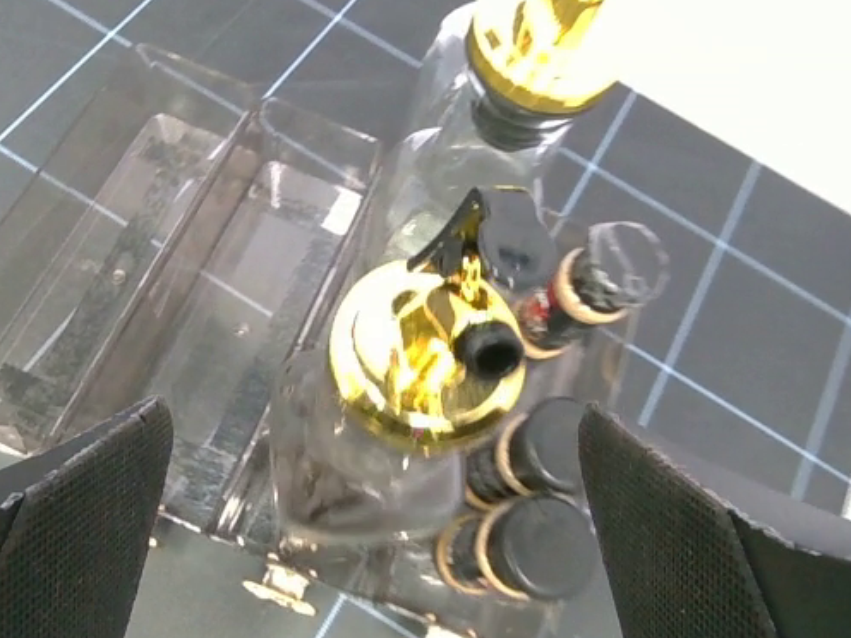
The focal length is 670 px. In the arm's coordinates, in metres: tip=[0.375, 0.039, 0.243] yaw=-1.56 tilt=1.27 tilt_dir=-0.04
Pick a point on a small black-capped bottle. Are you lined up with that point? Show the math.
Small black-capped bottle: pixel (529, 551)
Spot straight below the gripper: (372, 418)
Error right in the picture ≈ 0.081 m
Error up in the picture ≈ -0.017 m
Picture right, in the arm's axes = (cos(yaw), sin(yaw)) = (cos(-1.56), sin(-1.56)) = (0.011, -1.000)
Picture up, in the arm's axes = (-sin(yaw), cos(yaw)) = (1.000, 0.011)
Move = error right × picture right + error up × picture up = 0.081 × (0.011, -1.000) + (-0.017) × (1.000, 0.011) = (-0.016, -0.081) m
Goal = tip + move = (0.375, 0.039) + (-0.016, -0.081) = (0.359, -0.042) m
Length of the move = √((-0.016)² + (-0.081)²) = 0.083 m
Lined up (within 0.02 m)? 0.083 ≥ 0.02, so no
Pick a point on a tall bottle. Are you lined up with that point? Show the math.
Tall bottle: pixel (513, 71)
Spot straight below the gripper: (372, 418)
Error right in the picture ≈ 0.024 m
Error up in the picture ≈ 0.066 m
Picture right, in the arm's axes = (cos(yaw), sin(yaw)) = (cos(-1.56), sin(-1.56)) = (0.011, -1.000)
Picture up, in the arm's axes = (-sin(yaw), cos(yaw)) = (1.000, 0.011)
Move = error right × picture right + error up × picture up = 0.024 × (0.011, -1.000) + 0.066 × (1.000, 0.011) = (0.066, -0.023) m
Goal = tip + move = (0.375, 0.039) + (0.066, -0.023) = (0.441, 0.016) m
Length of the move = √(0.066² + (-0.023)²) = 0.070 m
Lined up (within 0.02 m)? 0.070 ≥ 0.02, so no
